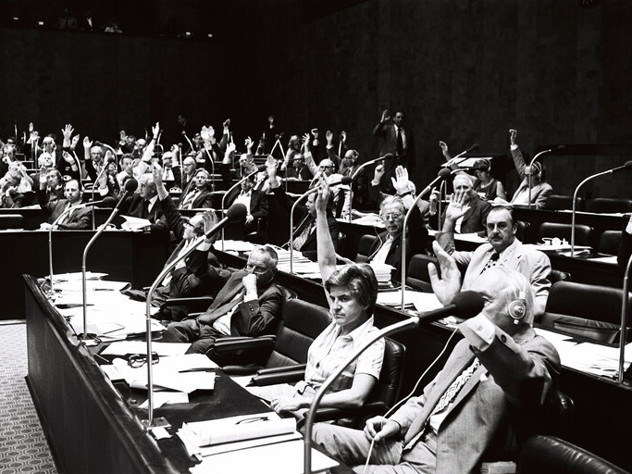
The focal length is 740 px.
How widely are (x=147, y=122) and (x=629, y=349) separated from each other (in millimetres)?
16706

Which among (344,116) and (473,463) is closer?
(473,463)

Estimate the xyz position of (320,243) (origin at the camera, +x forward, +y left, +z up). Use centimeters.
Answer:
(372, -2, -3)

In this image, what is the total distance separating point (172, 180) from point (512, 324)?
9.95 meters

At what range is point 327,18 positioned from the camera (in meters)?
15.9

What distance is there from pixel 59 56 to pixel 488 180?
1189cm

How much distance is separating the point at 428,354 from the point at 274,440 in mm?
1309

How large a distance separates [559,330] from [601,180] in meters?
7.53

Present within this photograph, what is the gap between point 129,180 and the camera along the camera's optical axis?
3.28 m

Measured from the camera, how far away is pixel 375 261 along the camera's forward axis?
16.1ft

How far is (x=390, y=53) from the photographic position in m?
13.9

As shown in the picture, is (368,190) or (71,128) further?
(71,128)

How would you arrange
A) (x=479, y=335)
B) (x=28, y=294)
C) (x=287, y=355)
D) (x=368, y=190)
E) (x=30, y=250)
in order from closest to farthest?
1. (x=479, y=335)
2. (x=287, y=355)
3. (x=28, y=294)
4. (x=30, y=250)
5. (x=368, y=190)

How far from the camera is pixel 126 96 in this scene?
58.9 ft

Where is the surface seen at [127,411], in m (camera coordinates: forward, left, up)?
(2.32, 0.59, -0.55)

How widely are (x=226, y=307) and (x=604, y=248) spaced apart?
3.11 metres

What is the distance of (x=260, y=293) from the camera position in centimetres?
404

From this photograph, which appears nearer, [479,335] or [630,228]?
[479,335]

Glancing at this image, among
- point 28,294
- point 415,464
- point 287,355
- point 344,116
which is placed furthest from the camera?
point 344,116

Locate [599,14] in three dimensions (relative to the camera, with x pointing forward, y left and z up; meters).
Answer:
(9.90, -3.76, 2.96)

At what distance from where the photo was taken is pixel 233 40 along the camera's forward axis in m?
19.4

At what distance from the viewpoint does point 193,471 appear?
1860 mm

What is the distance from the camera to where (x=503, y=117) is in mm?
11588
